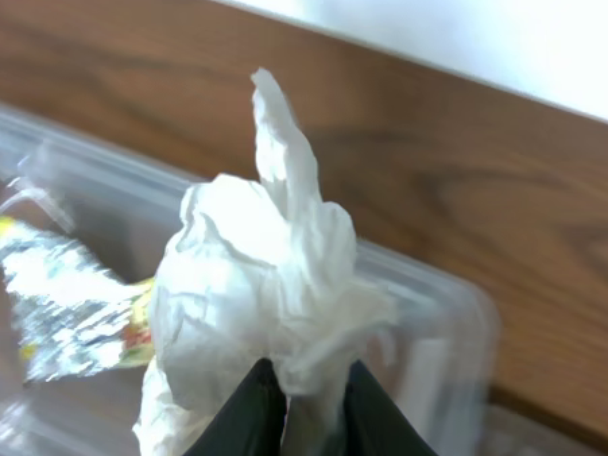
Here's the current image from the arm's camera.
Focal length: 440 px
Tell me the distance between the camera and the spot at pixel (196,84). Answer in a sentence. In this image, the depth of the spot at pixel (196,84) is roughly 335 mm.
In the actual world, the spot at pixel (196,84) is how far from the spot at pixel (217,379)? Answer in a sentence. The segment joining the spot at pixel (196,84) and the spot at pixel (217,379) has a length of 279 mm.
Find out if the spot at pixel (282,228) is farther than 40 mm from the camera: yes
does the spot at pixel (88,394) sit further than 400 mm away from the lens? no
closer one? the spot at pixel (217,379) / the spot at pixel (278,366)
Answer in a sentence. Comparing how far the spot at pixel (217,379) and the spot at pixel (278,366) are from the camera, the nearer is the spot at pixel (278,366).
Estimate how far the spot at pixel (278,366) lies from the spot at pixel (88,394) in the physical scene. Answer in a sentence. The distance from the spot at pixel (88,394) to the spot at pixel (278,366) is 233 mm.
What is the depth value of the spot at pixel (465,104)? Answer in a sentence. In camera coordinates, the spot at pixel (465,104) has a depth of 335 mm.
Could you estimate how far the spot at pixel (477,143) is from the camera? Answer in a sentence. Looking through the camera, the spot at pixel (477,143) is about 325 mm away.
